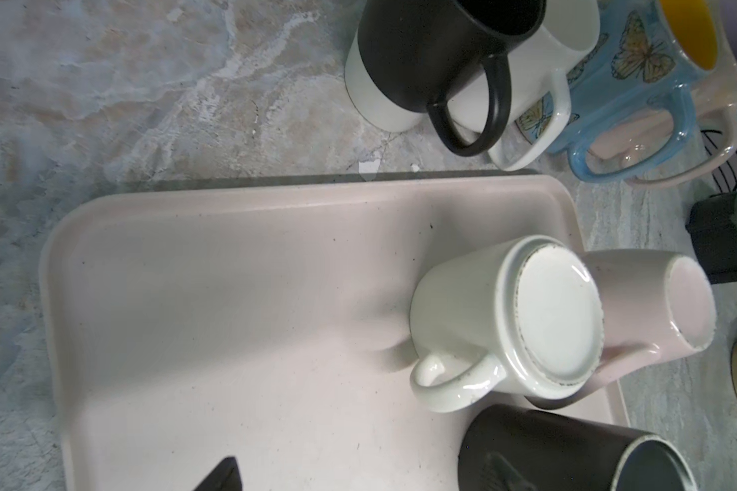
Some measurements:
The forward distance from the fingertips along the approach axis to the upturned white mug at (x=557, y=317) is 8.6 cm.
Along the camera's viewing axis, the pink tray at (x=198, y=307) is 17.9 cm out.
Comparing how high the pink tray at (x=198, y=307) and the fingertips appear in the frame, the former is higher.
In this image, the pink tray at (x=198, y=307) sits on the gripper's left.
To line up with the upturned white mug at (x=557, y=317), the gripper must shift right.
